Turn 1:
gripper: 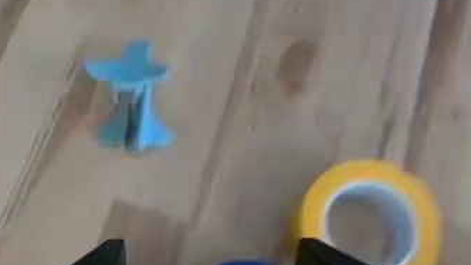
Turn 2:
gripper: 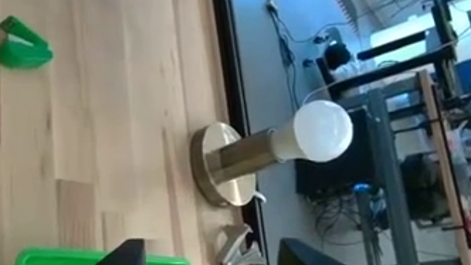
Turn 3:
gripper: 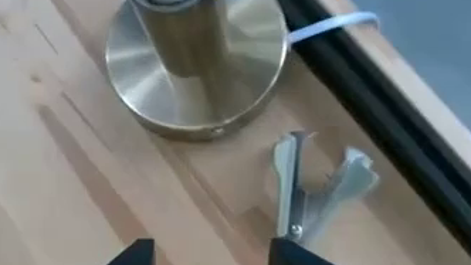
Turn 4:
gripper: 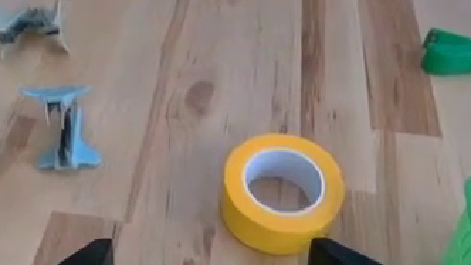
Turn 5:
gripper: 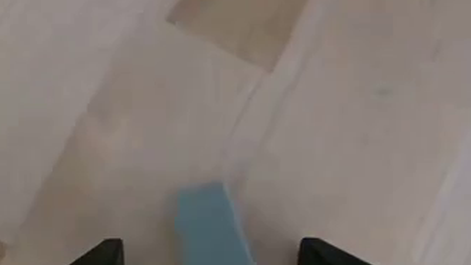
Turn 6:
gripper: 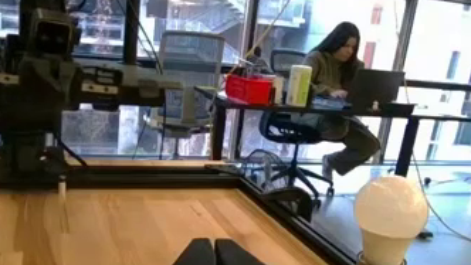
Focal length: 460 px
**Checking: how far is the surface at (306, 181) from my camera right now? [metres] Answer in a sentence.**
Along the camera's viewing axis, the surface at (306, 181) is 3.745 metres out.

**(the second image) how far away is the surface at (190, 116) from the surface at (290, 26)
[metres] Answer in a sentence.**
Going straight from the surface at (290, 26) to the surface at (190, 116) covers 3.276 metres.

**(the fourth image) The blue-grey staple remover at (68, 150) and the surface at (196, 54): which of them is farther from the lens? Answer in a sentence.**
For the blue-grey staple remover at (68, 150) versus the surface at (196, 54), the deeper object is the surface at (196, 54).

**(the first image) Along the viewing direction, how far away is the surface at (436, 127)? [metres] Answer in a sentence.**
The estimated depth of the surface at (436, 127) from the camera is 0.257 metres.

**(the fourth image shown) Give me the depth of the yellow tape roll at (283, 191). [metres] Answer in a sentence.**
From where the picture was taken, the yellow tape roll at (283, 191) is about 0.265 metres away.

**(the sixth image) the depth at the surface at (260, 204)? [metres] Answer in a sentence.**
Seen from the camera, the surface at (260, 204) lies at a depth of 0.768 metres.

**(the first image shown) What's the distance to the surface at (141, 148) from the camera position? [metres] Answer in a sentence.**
The surface at (141, 148) lies at roughly 0.231 metres from the camera.

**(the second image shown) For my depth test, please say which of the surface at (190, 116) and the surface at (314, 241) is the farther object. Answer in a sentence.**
From the camera's viewpoint, the farther of the surface at (190, 116) and the surface at (314, 241) is the surface at (314, 241).

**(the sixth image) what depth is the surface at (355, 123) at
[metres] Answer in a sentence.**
The camera sees the surface at (355, 123) at a depth of 3.474 metres.

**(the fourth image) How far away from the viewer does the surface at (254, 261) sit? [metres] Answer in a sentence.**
The estimated depth of the surface at (254, 261) from the camera is 0.235 metres.

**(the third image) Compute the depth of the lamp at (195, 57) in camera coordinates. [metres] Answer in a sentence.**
The lamp at (195, 57) has a depth from the camera of 0.228 metres.

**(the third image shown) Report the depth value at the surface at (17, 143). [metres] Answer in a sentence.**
The surface at (17, 143) sits 0.249 metres from the camera.

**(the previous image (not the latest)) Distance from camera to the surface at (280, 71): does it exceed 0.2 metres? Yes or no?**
no

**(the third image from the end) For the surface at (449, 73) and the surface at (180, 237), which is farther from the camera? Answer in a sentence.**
Between the surface at (449, 73) and the surface at (180, 237), the object deeper in the scene is the surface at (449, 73).

